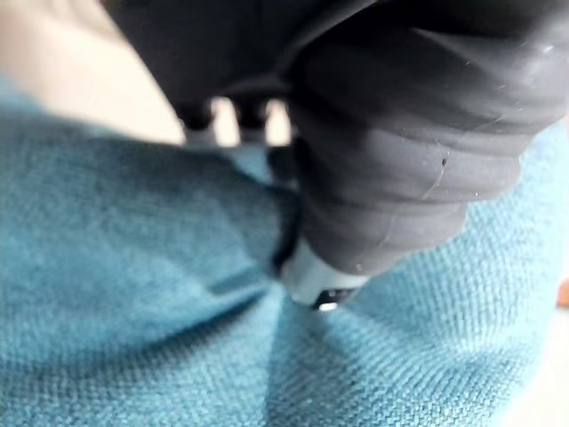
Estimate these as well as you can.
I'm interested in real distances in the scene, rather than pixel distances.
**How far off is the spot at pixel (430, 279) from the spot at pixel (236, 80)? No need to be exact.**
Approximately 0.08 meters.

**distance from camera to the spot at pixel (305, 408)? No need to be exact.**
Approximately 0.08 meters.

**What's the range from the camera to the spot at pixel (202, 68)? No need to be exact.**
Approximately 0.07 meters.

